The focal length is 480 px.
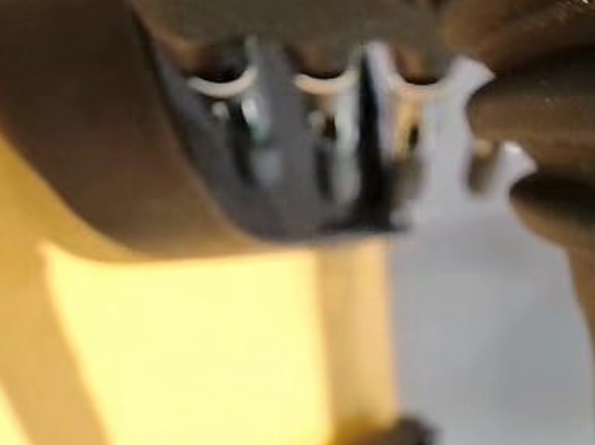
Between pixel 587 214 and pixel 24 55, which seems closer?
pixel 587 214

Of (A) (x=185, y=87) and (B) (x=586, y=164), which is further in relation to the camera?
(A) (x=185, y=87)

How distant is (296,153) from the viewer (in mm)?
149

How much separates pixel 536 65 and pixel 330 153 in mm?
95

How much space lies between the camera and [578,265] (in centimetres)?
5.9

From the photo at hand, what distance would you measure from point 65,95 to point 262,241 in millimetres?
54

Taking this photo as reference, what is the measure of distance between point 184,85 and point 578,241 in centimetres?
8.5

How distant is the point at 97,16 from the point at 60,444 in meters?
0.090

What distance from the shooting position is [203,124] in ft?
0.382

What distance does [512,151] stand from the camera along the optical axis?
122 millimetres

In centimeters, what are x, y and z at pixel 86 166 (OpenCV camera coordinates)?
(-4.4, -1.1, 11.0)

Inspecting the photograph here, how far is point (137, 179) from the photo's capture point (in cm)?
11.0

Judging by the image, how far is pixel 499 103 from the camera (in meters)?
0.063

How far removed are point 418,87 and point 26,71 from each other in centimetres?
8.2

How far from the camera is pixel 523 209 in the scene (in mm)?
64

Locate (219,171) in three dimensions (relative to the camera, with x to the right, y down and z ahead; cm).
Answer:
(-1.8, -1.1, 11.8)

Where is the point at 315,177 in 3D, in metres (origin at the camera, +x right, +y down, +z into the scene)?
(0.006, -0.014, 0.155)

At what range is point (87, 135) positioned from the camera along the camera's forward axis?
10.7 cm

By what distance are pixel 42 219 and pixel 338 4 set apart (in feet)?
0.255

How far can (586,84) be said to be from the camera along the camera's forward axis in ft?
0.167
